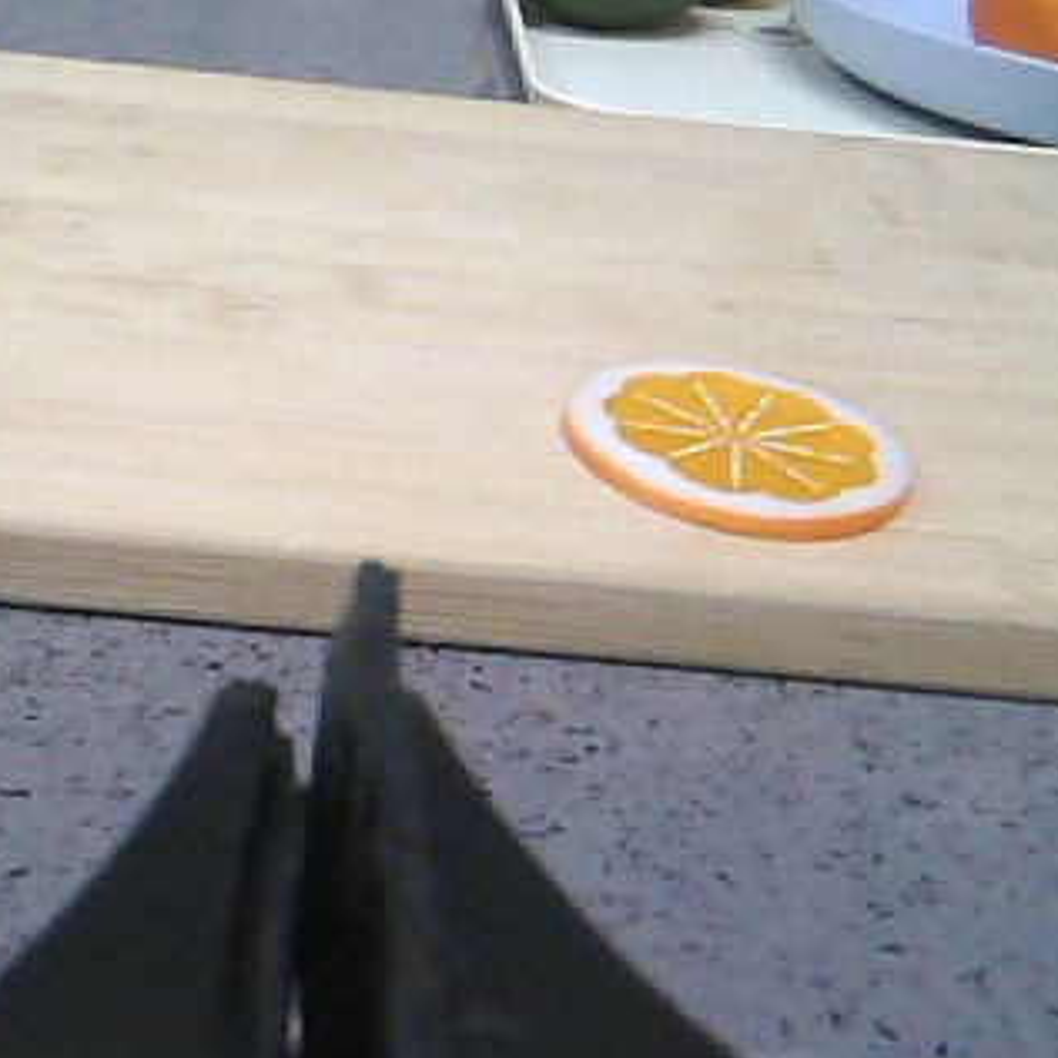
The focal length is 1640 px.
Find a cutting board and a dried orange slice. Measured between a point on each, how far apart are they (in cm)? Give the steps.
Cutting board: pixel (82, 336), depth ≈ 30.3 cm
Dried orange slice: pixel (721, 446), depth ≈ 27.9 cm
Offset across the image ≈ 11.4 cm
Depth offset = 30.3 − 27.9 = 2.4 cm
Distance = √(offset across the image² + depth offset²) = √(11.4² + 2.4²) = 11.6 cm
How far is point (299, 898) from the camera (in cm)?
11.6
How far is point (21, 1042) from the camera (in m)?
0.071
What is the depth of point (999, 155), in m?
0.460
